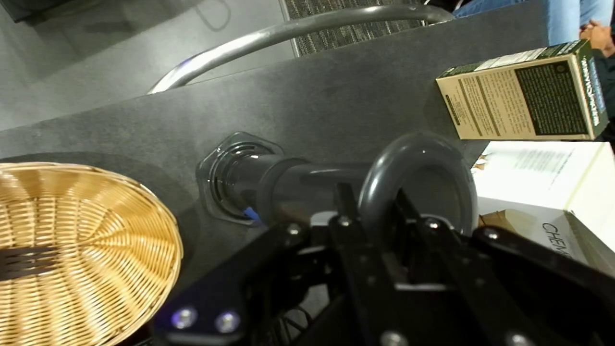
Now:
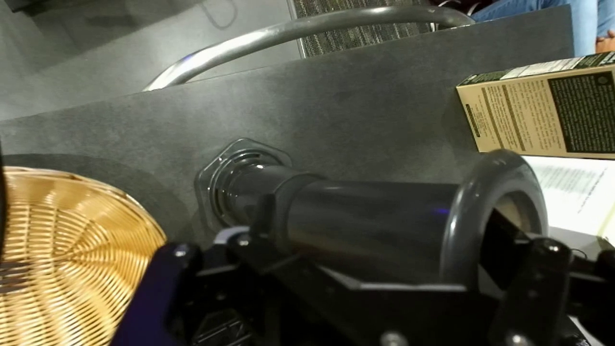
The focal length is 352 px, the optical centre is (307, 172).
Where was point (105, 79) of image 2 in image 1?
[105, 84]
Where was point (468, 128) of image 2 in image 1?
[449, 117]
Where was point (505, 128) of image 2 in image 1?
[481, 116]
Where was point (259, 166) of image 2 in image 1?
[253, 156]
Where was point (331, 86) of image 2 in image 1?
[319, 83]
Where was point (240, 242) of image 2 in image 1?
on the gripper
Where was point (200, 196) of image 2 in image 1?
[201, 184]
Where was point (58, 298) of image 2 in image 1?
[83, 278]
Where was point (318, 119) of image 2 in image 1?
[308, 113]
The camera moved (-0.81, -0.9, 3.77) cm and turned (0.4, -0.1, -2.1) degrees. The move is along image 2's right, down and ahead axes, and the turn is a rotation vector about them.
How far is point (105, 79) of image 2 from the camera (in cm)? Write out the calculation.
In image 1: (105, 84)
Lens distortion: small
Without the rotation = (105, 84) rotated by (-0.4, 0.1, 2.1) degrees = (109, 79)
Shift in x = 109 - 105 = 4 px, too small to triangulate
Depth ≈ 97.2 cm
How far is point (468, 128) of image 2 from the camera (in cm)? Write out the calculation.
In image 1: (449, 117)
Lens distortion: small
Without the rotation = (449, 117) rotated by (-0.4, 0.1, 2.1) degrees = (451, 125)
Shift in x = 451 - 468 = -17 px
Pixels from centre = 451 - 307 = 144 px
Depth = (focal length · move right - pixels from centre · move ahead) / shift = (352 · (-0.81) - 144 · 3.77) / (-17) = (-285.12 - 542.88) / (-17) = -828 / (-17) = 48.7 cm
